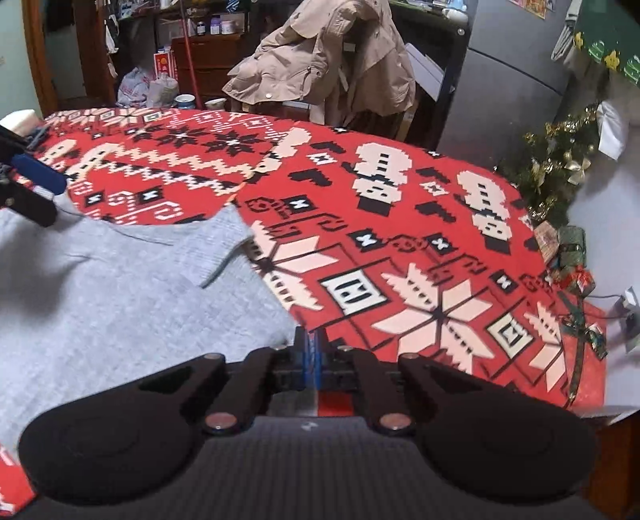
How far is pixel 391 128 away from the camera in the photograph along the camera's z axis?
53.28 inches

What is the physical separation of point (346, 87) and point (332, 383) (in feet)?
2.984

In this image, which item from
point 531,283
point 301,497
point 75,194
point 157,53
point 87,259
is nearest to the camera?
point 301,497

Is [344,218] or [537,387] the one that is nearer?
[537,387]

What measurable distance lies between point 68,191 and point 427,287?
0.401 metres

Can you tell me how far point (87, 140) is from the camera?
349 millimetres

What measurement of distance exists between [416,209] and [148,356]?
0.257 m

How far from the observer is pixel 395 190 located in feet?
0.950

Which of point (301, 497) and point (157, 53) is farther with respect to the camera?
point (157, 53)

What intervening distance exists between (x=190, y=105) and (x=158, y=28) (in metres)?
1.007

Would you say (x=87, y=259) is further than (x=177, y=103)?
No

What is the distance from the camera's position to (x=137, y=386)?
0.063 meters

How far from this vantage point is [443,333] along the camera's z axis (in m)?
0.186

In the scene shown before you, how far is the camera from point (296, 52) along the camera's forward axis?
2.374ft

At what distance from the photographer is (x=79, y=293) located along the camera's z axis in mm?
171

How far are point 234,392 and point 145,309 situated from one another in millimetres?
132

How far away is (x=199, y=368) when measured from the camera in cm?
7.8

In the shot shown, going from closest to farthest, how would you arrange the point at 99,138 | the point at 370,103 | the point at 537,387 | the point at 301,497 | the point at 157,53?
the point at 301,497 < the point at 537,387 < the point at 99,138 < the point at 370,103 < the point at 157,53

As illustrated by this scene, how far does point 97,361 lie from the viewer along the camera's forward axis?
0.141 metres

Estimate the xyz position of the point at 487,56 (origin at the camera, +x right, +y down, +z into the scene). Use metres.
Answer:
(0.746, -0.861, 0.844)

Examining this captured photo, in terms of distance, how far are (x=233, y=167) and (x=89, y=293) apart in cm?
19.5

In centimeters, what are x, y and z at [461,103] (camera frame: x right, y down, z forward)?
(68.2, -70.5, 105.6)

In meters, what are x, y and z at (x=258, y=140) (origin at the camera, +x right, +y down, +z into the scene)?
(-0.062, -0.151, 0.344)
